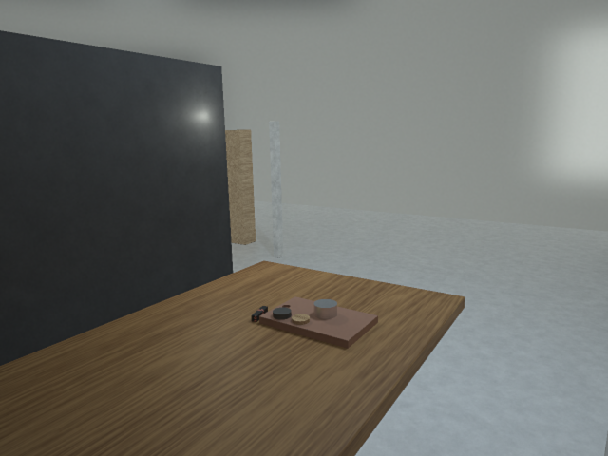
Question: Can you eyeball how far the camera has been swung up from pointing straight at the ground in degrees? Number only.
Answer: 78

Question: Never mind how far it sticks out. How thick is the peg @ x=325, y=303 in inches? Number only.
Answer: 2

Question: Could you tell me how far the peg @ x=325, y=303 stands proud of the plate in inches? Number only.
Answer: 1

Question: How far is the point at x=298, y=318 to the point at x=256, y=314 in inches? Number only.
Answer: 4

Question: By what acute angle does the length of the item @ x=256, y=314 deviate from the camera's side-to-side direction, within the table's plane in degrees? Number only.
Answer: 70

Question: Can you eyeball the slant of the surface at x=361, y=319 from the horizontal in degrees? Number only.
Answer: 0

